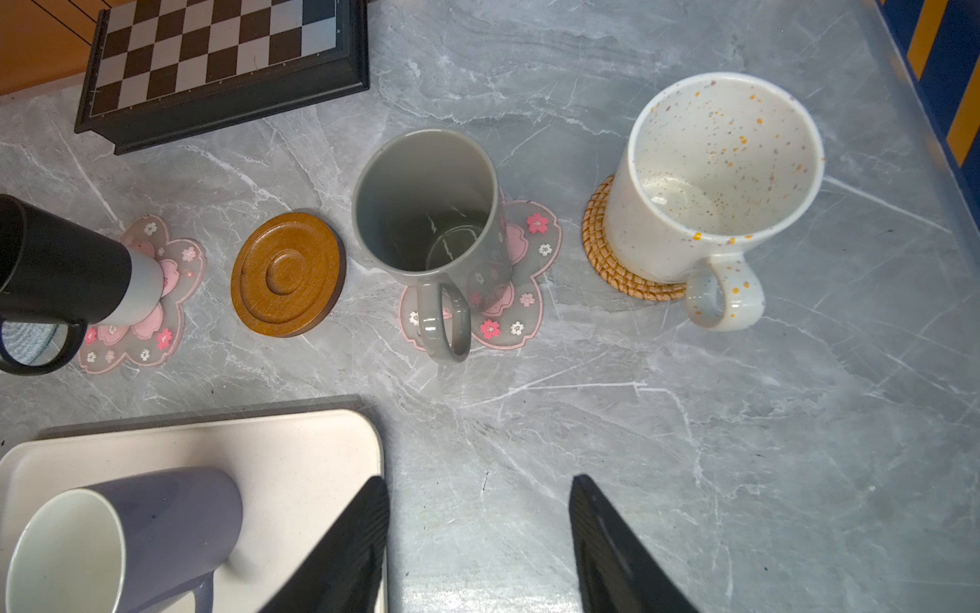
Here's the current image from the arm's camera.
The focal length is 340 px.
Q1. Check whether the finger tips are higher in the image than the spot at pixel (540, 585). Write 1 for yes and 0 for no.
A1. 1

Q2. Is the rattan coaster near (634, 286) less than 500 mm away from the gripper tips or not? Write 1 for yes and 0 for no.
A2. 1

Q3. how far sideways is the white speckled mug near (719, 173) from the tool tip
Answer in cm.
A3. 16.8 cm right

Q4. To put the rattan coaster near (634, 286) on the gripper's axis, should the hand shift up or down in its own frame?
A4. down

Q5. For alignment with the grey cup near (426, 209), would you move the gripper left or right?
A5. left

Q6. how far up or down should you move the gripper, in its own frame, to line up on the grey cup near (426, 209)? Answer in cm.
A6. 2.9 cm up

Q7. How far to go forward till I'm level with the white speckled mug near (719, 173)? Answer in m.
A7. 0.181 m

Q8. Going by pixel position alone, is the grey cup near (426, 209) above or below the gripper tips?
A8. above

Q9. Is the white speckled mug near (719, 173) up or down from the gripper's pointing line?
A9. up

